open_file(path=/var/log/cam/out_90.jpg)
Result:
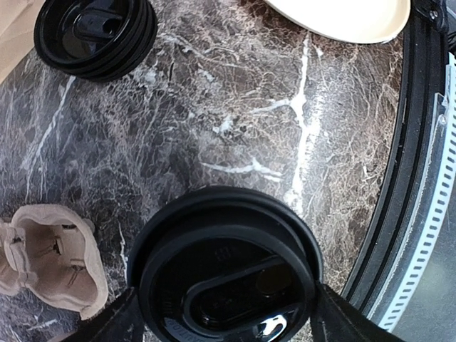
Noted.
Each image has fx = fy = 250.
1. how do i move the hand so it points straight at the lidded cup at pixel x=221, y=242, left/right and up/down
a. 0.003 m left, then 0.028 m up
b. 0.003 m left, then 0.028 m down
a. 0.003 m left, then 0.028 m up
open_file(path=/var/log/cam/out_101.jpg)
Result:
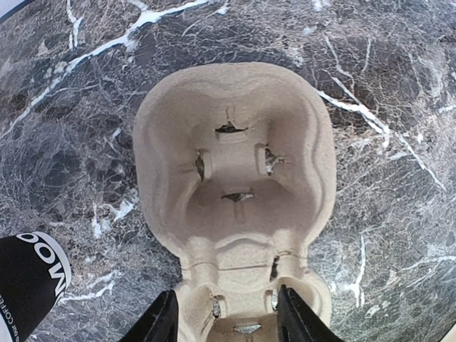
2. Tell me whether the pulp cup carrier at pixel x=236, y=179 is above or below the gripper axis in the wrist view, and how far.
0.015 m up.
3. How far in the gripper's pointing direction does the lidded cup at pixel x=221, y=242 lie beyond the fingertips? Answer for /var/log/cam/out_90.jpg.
0.006 m.
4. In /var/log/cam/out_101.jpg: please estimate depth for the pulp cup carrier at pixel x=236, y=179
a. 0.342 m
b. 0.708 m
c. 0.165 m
c. 0.165 m
